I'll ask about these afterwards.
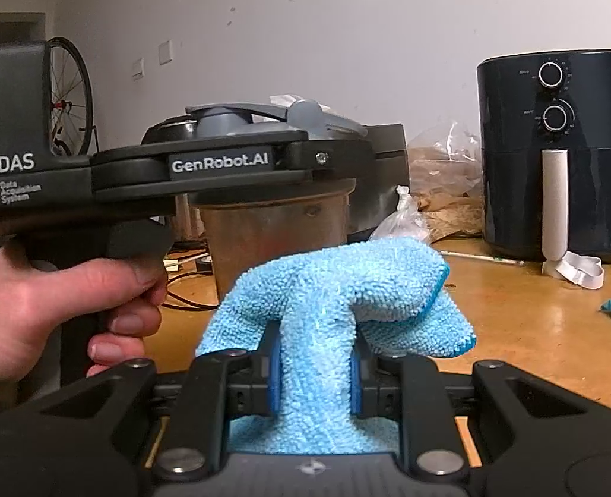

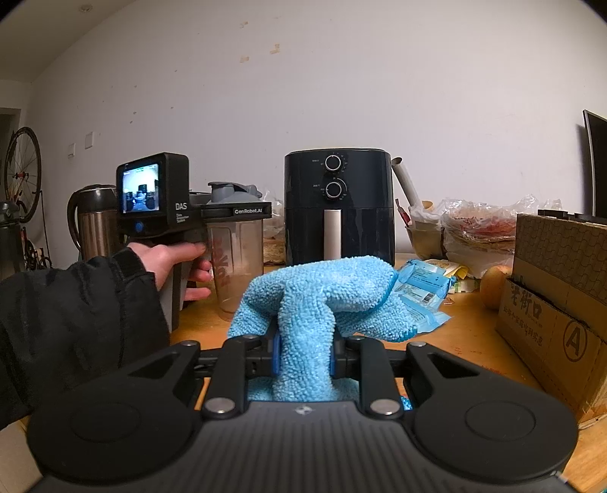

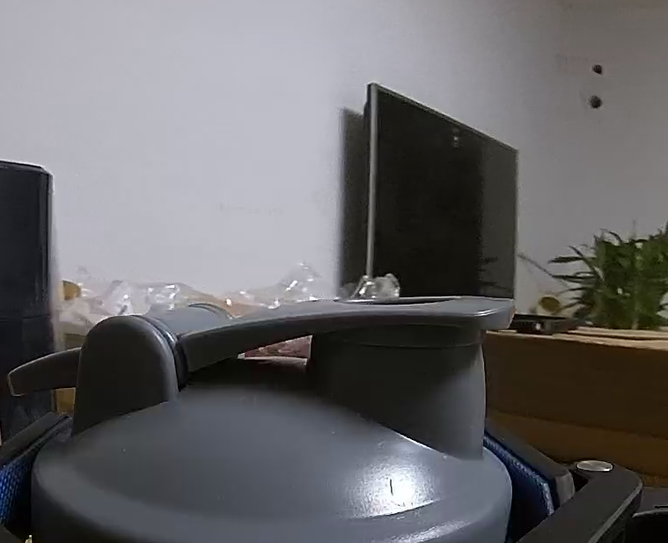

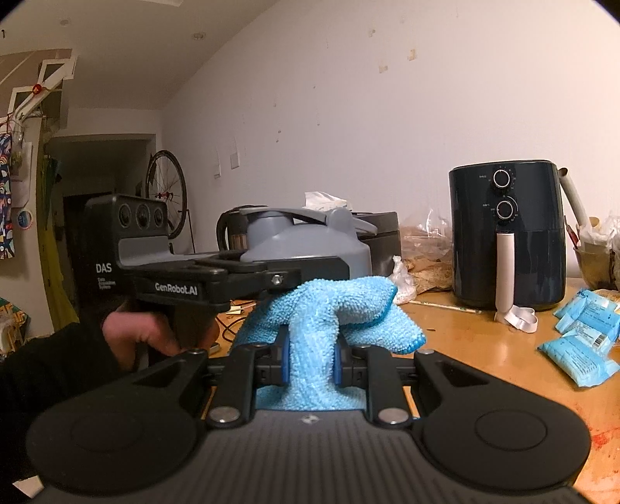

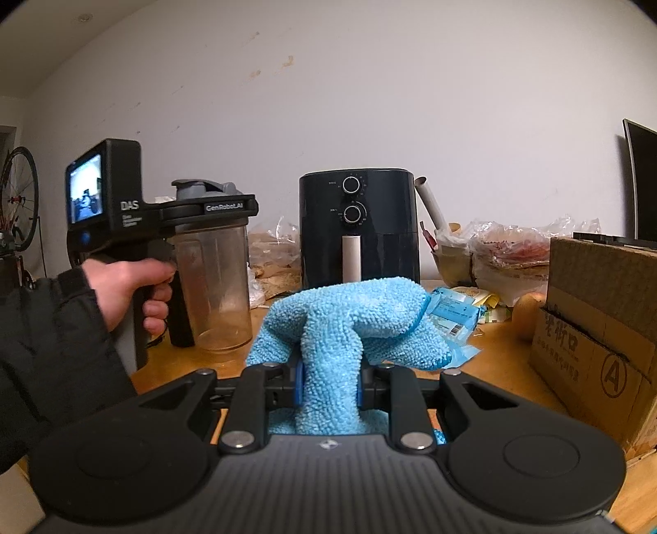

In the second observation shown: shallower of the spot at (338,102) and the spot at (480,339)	the spot at (480,339)
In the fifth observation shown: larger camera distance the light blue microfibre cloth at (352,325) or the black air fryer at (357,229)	the black air fryer
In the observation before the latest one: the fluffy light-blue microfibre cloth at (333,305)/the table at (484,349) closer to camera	the fluffy light-blue microfibre cloth
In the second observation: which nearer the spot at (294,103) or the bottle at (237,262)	the bottle at (237,262)
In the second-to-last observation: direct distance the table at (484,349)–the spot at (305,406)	36cm
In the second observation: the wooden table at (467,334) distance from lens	33cm
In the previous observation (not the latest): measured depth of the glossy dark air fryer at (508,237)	39cm
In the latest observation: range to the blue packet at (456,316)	45cm
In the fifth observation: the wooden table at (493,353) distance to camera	38cm
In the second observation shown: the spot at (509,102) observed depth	77cm
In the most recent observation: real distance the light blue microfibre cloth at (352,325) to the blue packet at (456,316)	40cm
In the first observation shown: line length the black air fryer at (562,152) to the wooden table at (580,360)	27cm
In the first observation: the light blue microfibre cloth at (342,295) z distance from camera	11cm
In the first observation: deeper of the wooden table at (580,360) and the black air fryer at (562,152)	the black air fryer
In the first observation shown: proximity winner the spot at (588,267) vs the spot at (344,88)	the spot at (588,267)
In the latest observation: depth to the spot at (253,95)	100cm
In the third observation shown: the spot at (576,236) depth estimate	315cm
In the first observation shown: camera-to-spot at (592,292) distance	41cm
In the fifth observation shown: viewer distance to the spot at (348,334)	11cm
